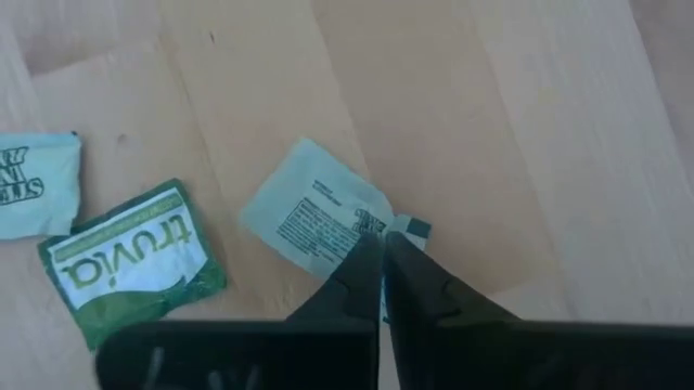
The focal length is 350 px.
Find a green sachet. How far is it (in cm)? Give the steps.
Location: (133, 267)
Edge pixels: (64, 299), (202, 231)
Span in pixels = √((202 − 64)² + (299 − 231)²) = 154 px
Actual span ≈ 5.0 cm
Depth = focal length × actual span ÷ span in pixels = 350 × 5.0 ÷ 154 = 11.4 cm
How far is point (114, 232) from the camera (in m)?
0.109
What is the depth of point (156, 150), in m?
0.109
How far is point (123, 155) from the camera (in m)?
0.109
